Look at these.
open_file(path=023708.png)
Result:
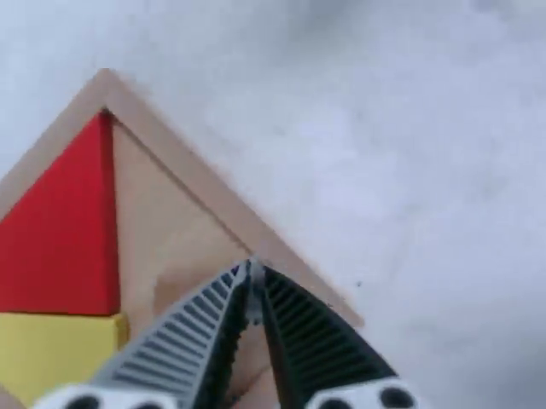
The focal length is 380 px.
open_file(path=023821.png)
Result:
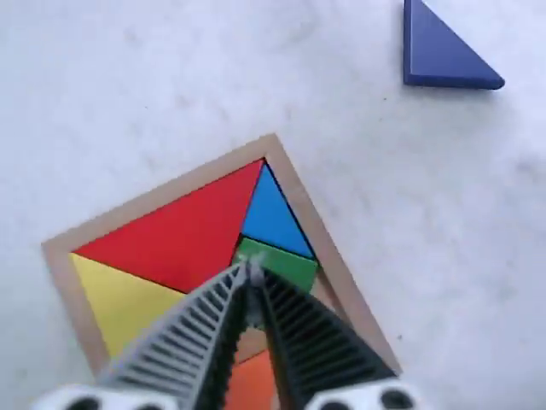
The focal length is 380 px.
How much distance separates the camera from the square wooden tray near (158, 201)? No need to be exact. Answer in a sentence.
It's 17 centimeters away.
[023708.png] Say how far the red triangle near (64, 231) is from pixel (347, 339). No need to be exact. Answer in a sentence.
They're about 10 centimeters apart.
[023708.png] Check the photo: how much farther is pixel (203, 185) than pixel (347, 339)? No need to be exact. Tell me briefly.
Looks like 3 centimeters.
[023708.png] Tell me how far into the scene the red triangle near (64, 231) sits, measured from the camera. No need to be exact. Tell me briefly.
Estimated at 13 centimeters.
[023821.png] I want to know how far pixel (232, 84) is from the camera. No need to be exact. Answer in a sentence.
The depth is 19 centimeters.
